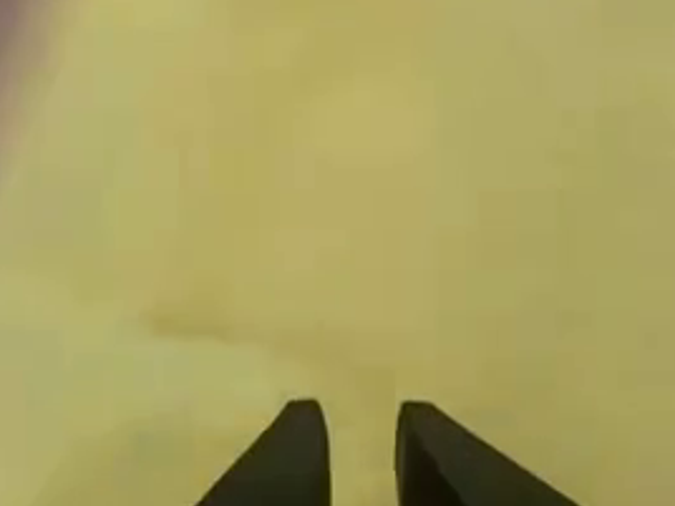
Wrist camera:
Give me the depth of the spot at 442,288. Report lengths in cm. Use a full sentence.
The range from the camera to the spot at 442,288 is 17.1 cm.
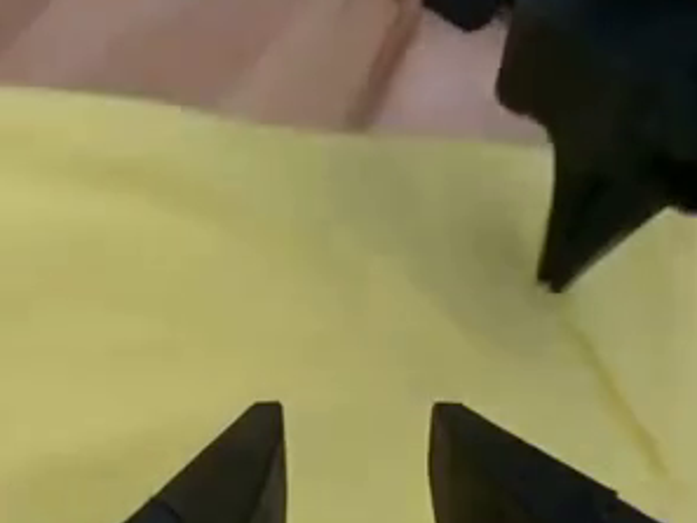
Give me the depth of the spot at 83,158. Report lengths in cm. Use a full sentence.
The range from the camera to the spot at 83,158 is 24.9 cm.
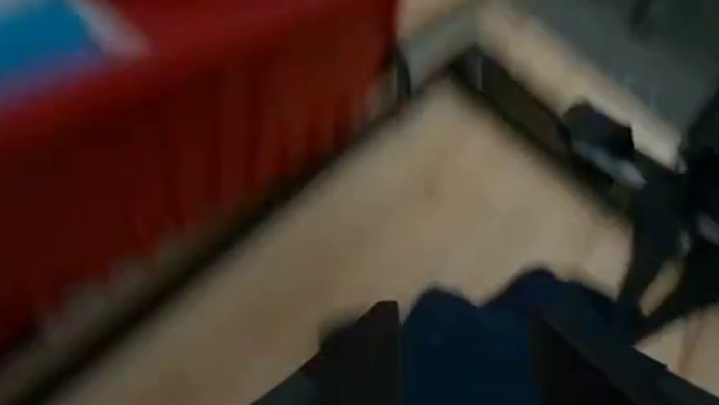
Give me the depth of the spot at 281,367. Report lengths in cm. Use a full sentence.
The range from the camera to the spot at 281,367 is 41.4 cm.
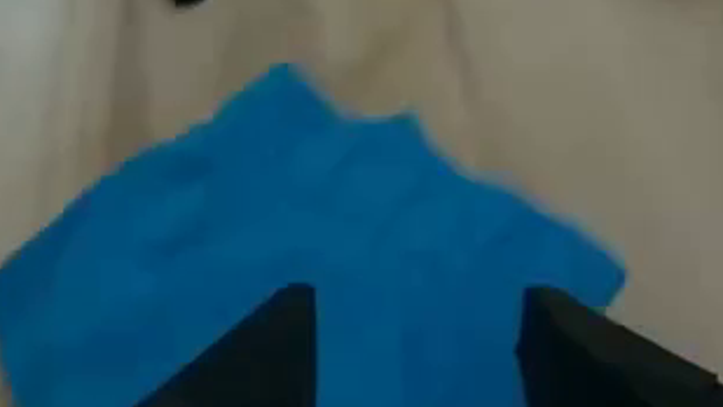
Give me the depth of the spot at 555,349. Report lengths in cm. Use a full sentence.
The range from the camera to the spot at 555,349 is 9.2 cm.
